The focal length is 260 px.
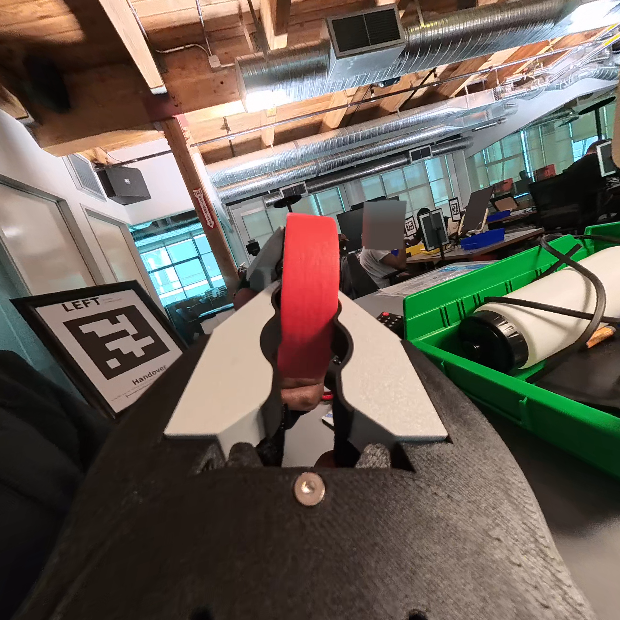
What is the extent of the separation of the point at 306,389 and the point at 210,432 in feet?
0.539

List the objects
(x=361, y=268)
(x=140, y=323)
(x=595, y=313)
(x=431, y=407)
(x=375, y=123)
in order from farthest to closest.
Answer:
1. (x=375, y=123)
2. (x=361, y=268)
3. (x=140, y=323)
4. (x=595, y=313)
5. (x=431, y=407)

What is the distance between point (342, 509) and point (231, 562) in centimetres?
2.0

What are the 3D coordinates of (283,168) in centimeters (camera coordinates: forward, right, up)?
(452.2, -46.3, 246.7)

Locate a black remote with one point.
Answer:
(390,318)

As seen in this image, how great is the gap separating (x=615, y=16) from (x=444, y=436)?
5632mm

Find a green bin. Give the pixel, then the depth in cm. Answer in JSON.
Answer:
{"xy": [436, 312], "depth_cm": 30.4}

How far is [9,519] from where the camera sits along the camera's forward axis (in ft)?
0.592

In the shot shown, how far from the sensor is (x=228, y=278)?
119.34 inches

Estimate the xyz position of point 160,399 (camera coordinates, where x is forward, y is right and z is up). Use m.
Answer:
(0.072, -0.041, -0.025)

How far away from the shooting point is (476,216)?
8.831ft

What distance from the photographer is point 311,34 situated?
2775 mm

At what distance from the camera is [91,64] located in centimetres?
246.9

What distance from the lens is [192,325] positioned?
174.62 inches

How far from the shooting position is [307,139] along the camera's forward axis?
4306 mm

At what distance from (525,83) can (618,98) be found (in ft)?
21.871

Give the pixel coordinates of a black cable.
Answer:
(601, 296)

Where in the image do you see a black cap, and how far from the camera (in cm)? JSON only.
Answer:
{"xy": [508, 342], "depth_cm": 24.0}

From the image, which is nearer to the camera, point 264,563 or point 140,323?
point 264,563

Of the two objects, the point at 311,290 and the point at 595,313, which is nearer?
the point at 311,290

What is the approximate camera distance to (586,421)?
0.451ft
